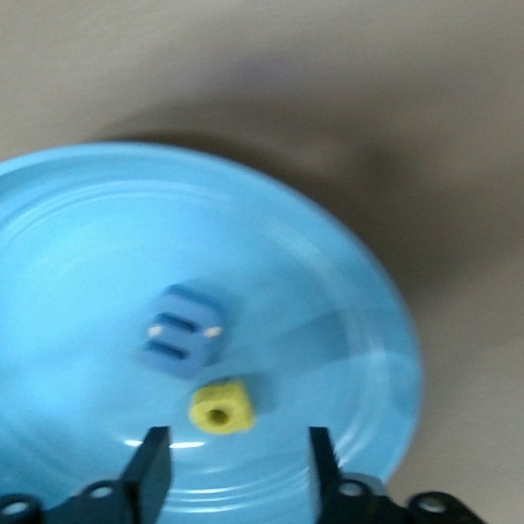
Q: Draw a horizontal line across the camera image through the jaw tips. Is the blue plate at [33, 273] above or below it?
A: above
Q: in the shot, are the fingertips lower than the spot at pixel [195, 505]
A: no
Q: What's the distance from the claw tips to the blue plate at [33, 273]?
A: 101 mm
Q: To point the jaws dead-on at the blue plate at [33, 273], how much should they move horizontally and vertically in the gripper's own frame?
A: 77 mm to the left and 65 mm up
